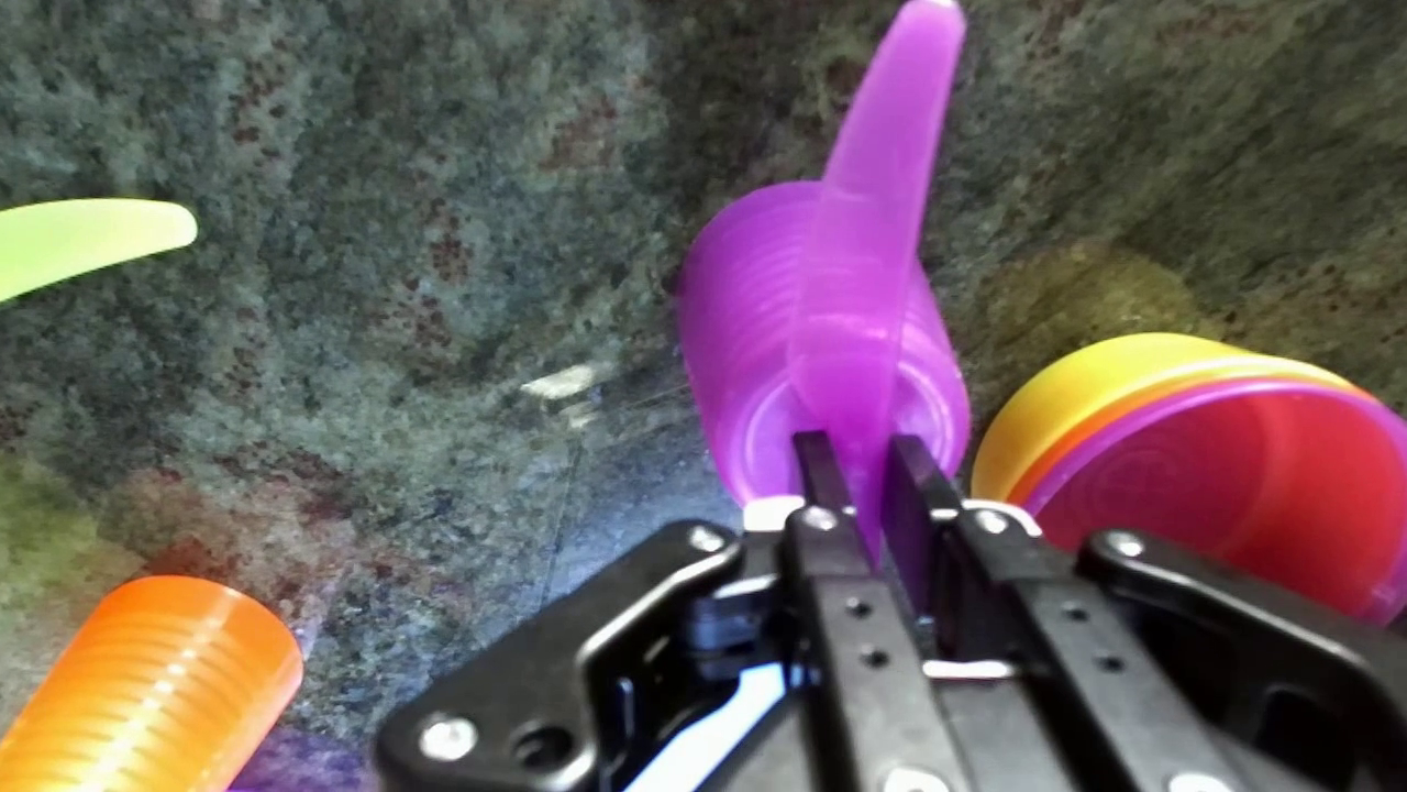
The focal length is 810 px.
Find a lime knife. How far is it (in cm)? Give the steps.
Position in the image: (66, 238)
Endpoints: (79, 199), (100, 267)
Apparent size = √((100 − 79)² + (267 − 199)²) = 71 px
True size ≈ 1.9 cm
Distance = focal length × true size ÷ apparent size = 810 × 1.9 ÷ 71 = 21.7 cm
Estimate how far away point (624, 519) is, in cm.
28.6
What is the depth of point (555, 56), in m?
0.214
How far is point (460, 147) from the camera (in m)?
0.225
